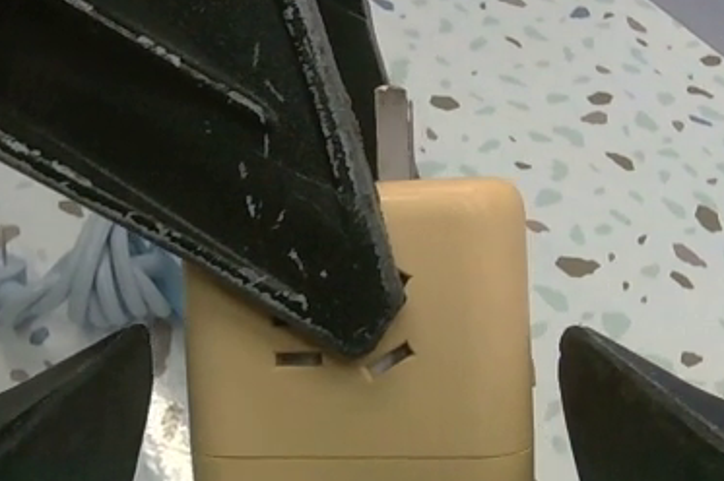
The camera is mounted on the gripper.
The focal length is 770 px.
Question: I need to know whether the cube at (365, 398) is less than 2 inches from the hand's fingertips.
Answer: yep

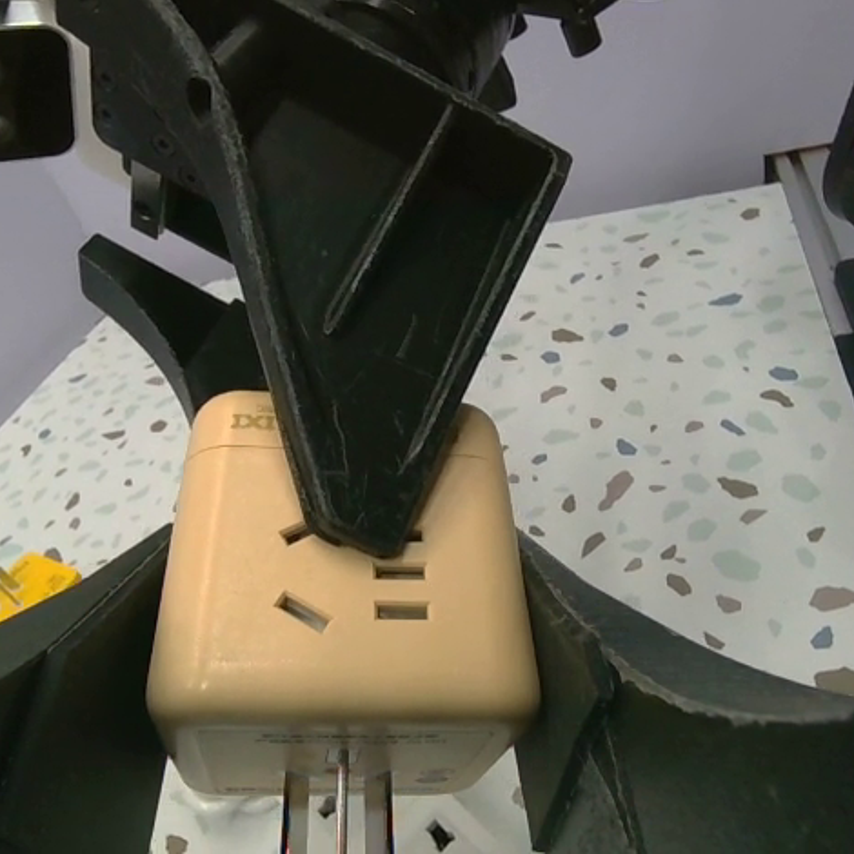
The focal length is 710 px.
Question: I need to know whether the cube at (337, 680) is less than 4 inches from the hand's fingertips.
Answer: yep

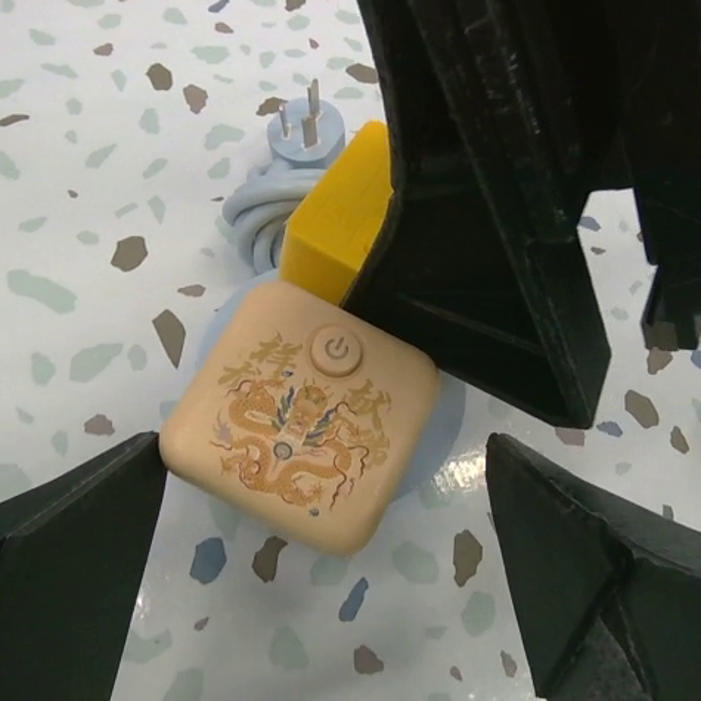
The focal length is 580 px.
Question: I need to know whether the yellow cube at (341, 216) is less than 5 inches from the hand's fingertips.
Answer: yep

